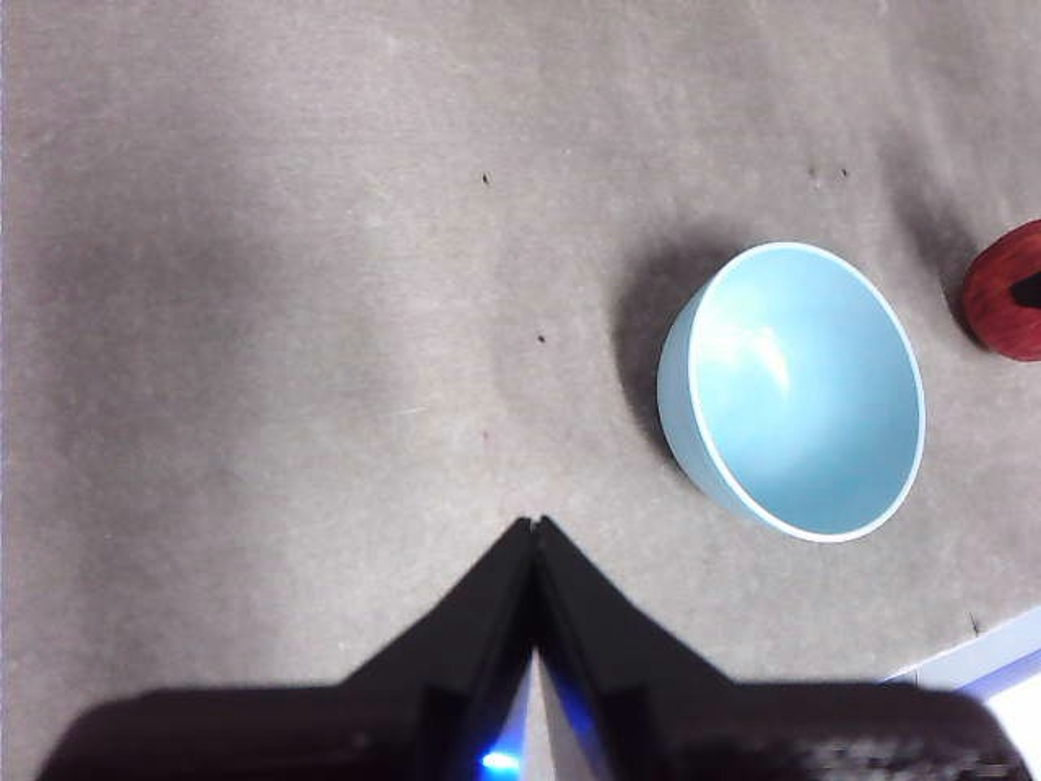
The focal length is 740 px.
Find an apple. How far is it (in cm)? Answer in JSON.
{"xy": [1002, 280], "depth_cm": 39.5}
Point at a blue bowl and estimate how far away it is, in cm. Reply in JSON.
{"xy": [792, 402], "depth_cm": 34.8}
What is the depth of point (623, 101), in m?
0.36
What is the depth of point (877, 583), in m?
0.36
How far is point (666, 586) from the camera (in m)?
0.31
